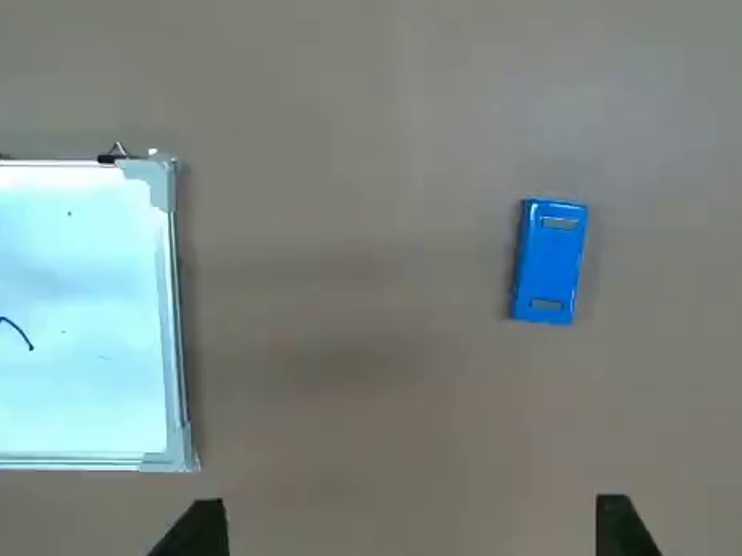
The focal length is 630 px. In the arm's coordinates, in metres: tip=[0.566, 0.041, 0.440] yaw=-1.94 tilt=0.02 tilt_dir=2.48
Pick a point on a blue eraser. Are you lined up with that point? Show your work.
Blue eraser: at (550, 262)
Spot straight below the gripper: (447, 274)
Offset right in the image ≈ 0.090 m
Offset up in the image ≈ 0.016 m
Image right, in the arm's axes = (cos(yaw), sin(yaw)) = (cos(-1.94), sin(-1.94)) = (-0.361, -0.933)
Image up, in the arm's axes = (-sin(yaw), cos(yaw)) = (0.933, -0.361)
Move = offset right · image right + offset up · image up = 0.090 · (-0.361, -0.933) + 0.016 · (0.933, -0.361) = (-0.018, -0.090) m
Goal = tip + move = (0.566, 0.041) + (-0.018, -0.090) = (0.548, -0.049) m
Distance to move = √((-0.018)² + (-0.090)²) = 0.092 m
Lined up (within 0.02 m)? 0.092 ≥ 0.02, so no
